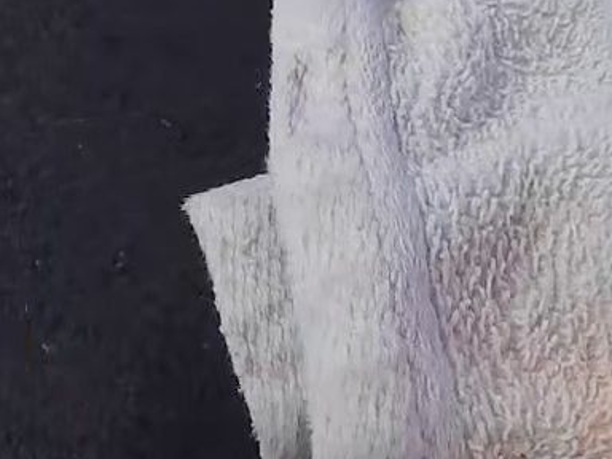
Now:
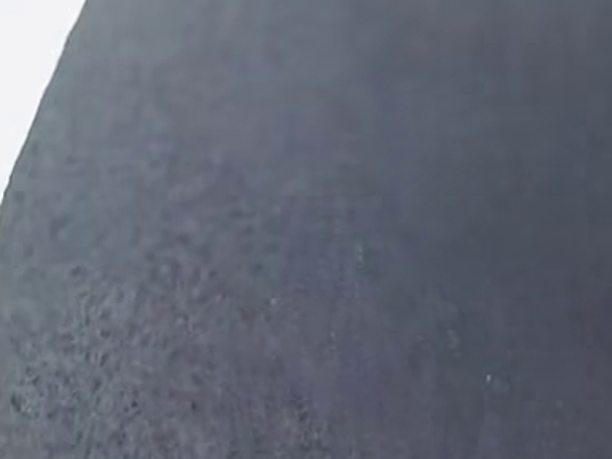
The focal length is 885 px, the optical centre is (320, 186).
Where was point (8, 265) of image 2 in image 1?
out of view
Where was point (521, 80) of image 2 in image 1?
out of view
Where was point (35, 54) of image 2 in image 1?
out of view
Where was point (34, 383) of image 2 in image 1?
out of view
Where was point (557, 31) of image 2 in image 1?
out of view
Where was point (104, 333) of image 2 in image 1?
out of view
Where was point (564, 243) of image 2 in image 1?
out of view
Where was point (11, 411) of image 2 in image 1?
out of view
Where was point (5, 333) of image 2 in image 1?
out of view
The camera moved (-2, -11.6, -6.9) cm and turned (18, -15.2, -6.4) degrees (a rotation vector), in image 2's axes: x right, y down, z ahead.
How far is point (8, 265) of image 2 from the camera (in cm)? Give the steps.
Match in image 1: out of view, so can't triangulate
Depth by eye ≈ 37.7 cm
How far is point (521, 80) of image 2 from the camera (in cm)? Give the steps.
Match in image 1: out of view, so can't triangulate
Depth by eye ≈ 40.5 cm
